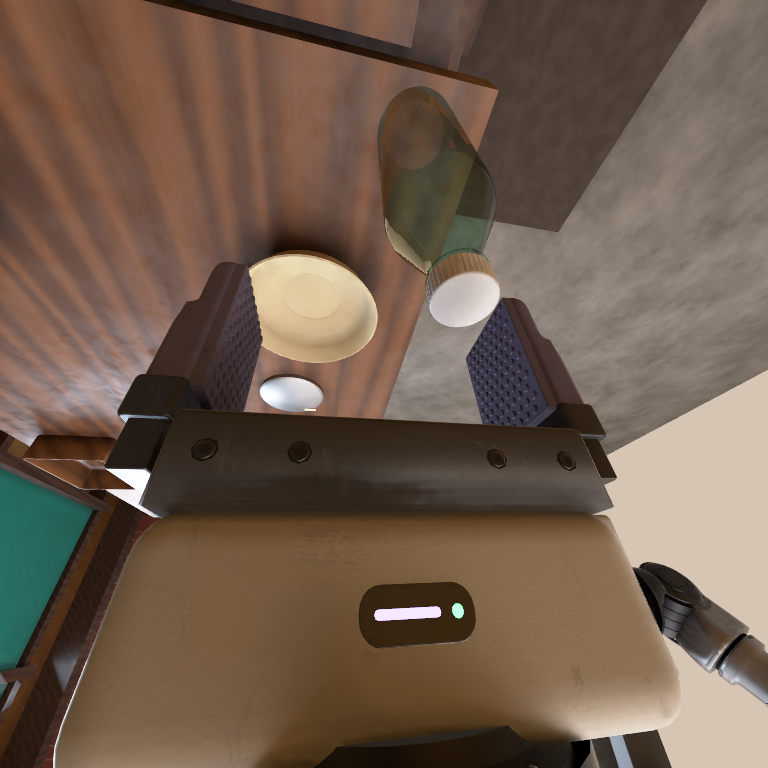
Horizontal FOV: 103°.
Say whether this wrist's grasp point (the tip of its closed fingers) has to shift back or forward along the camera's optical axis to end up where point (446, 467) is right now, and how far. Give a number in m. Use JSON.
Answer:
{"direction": "back", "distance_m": 0.063}

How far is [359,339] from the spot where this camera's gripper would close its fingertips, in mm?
325

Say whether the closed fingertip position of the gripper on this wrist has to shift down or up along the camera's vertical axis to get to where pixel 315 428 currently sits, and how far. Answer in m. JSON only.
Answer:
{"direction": "down", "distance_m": 0.037}

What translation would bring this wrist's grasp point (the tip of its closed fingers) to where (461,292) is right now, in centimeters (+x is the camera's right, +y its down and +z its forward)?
(4.0, -1.6, 1.6)

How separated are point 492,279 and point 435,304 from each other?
28 mm

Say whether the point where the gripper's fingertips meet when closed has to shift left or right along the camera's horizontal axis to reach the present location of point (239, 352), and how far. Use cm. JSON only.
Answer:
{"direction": "left", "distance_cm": 4.5}

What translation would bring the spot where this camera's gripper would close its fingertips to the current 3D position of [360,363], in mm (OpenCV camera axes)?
(-39, -10, 428)

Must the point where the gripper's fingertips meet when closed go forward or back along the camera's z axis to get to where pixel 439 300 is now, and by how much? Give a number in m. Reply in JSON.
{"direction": "forward", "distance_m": 0.019}

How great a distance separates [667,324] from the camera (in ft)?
5.663

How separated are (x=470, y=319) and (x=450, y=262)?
3.1 centimetres

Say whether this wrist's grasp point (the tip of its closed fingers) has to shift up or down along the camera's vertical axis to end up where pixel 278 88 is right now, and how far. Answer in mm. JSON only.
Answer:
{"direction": "up", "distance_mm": 223}

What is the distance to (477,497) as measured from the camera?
6.3cm

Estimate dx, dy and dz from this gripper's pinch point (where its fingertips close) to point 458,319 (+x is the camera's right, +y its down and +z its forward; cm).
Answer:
(4.2, -0.6, 3.0)

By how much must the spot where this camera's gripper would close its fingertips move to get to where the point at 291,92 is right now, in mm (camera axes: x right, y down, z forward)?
(-76, -222, 133)

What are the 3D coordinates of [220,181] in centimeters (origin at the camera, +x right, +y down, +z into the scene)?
(-16.7, -20.7, 31.4)

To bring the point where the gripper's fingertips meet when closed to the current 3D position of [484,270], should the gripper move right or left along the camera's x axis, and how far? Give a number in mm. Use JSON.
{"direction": "right", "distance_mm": 49}

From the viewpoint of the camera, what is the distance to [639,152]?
3.438 feet

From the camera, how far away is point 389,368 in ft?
1.874

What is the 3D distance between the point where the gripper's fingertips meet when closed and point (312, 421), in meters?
0.072
